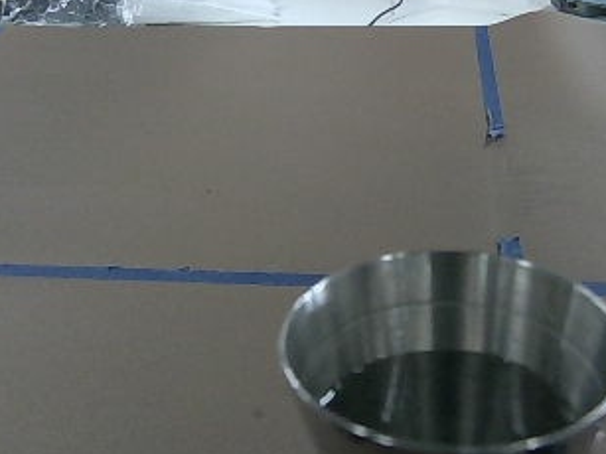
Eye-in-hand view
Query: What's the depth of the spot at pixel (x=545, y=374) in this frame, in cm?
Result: 14.1
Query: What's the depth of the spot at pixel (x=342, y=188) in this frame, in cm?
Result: 45.2
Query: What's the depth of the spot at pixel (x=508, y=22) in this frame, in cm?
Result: 70.5
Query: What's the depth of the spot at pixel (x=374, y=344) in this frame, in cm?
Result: 14.7
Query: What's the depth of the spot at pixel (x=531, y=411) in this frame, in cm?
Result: 14.2
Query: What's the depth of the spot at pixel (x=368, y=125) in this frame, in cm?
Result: 52.9
